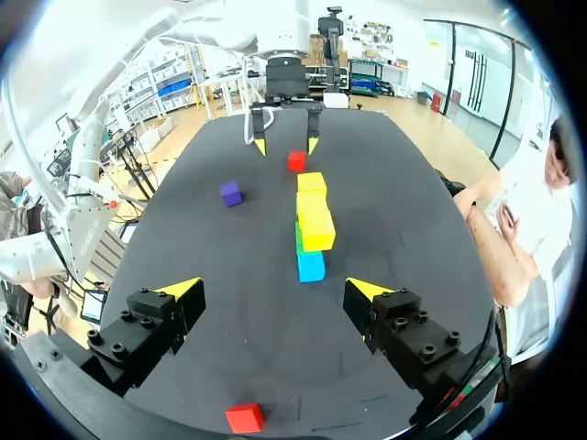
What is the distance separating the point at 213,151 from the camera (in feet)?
1.563

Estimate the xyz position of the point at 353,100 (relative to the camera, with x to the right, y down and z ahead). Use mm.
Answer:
(1340, -2083, 2961)

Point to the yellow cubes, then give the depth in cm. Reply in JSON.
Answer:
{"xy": [315, 221], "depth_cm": 18.8}

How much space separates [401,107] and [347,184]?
379.1 cm

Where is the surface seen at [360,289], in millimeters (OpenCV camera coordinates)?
(40, 38, 86)

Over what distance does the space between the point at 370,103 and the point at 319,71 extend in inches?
43.52

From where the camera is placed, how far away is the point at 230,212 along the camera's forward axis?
1.078ft

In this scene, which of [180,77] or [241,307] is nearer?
[241,307]

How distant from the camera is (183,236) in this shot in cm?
30.1

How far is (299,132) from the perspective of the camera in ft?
1.634

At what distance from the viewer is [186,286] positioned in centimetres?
8.6

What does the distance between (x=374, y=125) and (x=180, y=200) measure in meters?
0.581

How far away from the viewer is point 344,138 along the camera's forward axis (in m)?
0.460

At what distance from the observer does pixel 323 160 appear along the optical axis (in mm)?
403

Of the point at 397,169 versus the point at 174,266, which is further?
the point at 397,169

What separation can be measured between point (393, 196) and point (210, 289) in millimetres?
341

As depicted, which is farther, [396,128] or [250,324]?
[396,128]

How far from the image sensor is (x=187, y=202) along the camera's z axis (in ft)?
1.172
